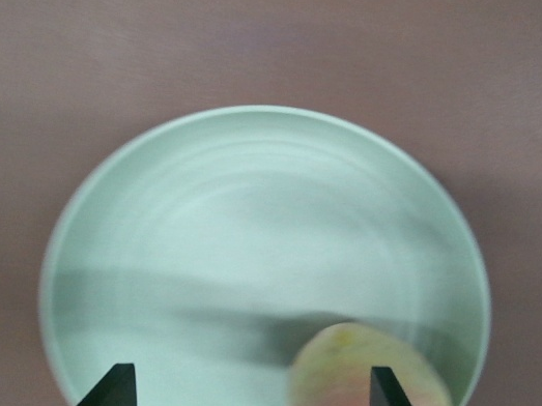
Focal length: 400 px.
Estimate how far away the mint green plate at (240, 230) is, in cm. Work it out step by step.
Actual size ≈ 22.8 cm
Edges: (40, 291), (487, 291)
Apparent size = 487 - 40 = 447 px
Distance = focal length * actual size / apparent size = 400 * 22.8 / 447 = 20.4 cm
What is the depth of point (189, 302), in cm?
22.7
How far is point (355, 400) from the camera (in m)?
0.185
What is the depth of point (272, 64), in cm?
20.0
